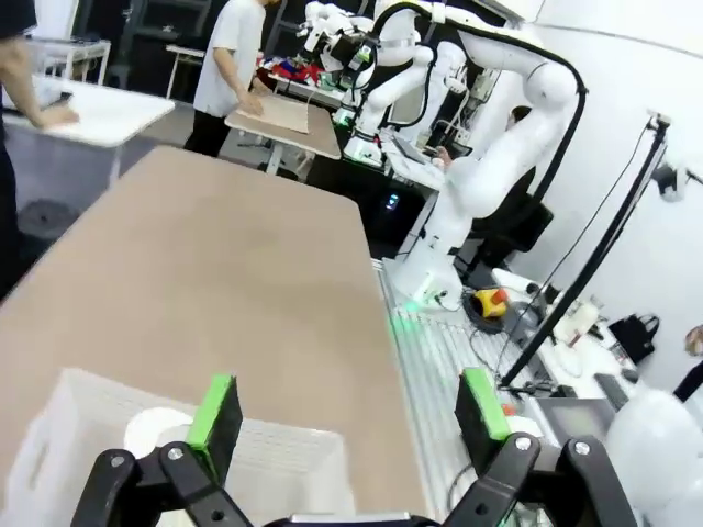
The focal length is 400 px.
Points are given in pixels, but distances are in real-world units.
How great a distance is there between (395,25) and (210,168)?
58.3cm

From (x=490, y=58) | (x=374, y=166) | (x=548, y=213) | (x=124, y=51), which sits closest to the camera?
(x=490, y=58)

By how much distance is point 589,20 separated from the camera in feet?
9.921

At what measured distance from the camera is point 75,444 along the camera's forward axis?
31.0 cm

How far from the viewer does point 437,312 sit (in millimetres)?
1050

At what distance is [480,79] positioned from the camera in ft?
15.389

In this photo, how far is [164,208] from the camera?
0.742m

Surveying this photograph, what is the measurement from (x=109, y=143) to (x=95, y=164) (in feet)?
7.087

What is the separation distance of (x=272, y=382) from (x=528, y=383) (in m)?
0.688

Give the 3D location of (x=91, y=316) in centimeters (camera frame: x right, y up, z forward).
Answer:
(-34.6, -6.2, 45.3)

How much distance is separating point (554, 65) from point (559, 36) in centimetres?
398.9

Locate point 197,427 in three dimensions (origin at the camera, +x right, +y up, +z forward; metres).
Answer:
(-0.050, -0.051, 0.116)

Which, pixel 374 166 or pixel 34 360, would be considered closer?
pixel 34 360

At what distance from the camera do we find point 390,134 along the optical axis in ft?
8.524

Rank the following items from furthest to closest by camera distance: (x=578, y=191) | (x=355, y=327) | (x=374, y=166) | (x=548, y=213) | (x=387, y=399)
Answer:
(x=578, y=191) → (x=548, y=213) → (x=374, y=166) → (x=355, y=327) → (x=387, y=399)

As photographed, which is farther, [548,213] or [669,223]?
[548,213]

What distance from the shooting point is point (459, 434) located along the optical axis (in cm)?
73.6

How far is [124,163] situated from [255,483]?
3022mm

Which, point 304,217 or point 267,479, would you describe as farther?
point 304,217

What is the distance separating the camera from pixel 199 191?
0.850m

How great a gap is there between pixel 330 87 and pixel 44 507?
427.1 cm

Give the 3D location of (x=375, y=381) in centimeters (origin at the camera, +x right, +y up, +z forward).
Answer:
(3.8, -16.5, 57.5)

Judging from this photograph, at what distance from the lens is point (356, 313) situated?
2.290ft
